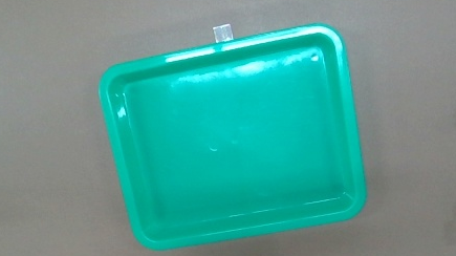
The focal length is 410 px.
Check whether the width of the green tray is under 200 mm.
No

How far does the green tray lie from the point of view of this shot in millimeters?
572

